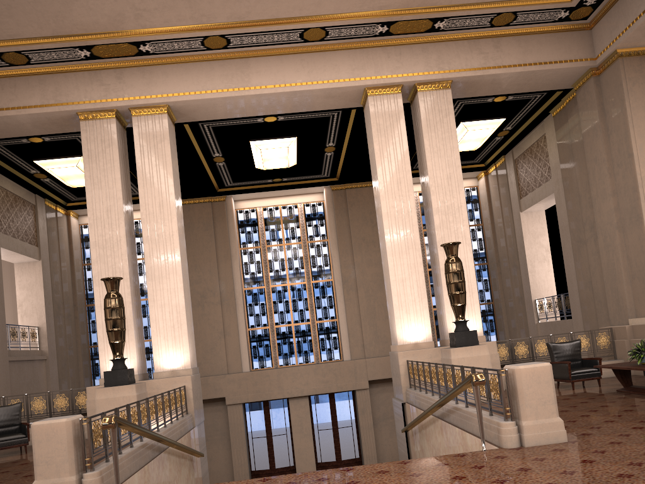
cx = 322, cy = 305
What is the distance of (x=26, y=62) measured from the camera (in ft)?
34.7

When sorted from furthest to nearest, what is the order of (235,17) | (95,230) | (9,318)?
(9,318) > (95,230) > (235,17)

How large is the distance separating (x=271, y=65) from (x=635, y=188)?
24.7ft

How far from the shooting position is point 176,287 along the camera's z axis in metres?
10.8

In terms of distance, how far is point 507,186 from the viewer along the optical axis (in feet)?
55.3

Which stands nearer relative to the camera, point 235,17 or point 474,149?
point 235,17

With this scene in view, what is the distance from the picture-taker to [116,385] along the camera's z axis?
30.2 ft

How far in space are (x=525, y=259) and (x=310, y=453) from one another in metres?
8.67

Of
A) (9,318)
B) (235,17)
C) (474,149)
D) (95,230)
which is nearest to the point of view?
(235,17)

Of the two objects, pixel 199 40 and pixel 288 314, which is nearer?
pixel 199 40

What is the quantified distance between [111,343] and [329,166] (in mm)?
9402

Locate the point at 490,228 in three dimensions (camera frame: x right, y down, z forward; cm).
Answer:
(551, -253, 1816)

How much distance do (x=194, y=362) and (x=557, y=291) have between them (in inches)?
515

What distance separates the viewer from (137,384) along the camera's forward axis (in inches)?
363

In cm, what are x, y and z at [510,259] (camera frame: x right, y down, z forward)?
(583, -144, 1722)

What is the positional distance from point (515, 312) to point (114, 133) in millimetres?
12426

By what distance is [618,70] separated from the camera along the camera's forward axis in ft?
35.9

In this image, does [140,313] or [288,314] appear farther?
[288,314]

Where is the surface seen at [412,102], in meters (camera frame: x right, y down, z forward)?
(1.93, -4.34, 11.86)

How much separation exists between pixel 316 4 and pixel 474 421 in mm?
7812

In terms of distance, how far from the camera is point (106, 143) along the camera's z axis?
1099cm

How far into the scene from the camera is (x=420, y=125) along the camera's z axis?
37.6 feet

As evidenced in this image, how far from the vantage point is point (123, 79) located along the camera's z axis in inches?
430
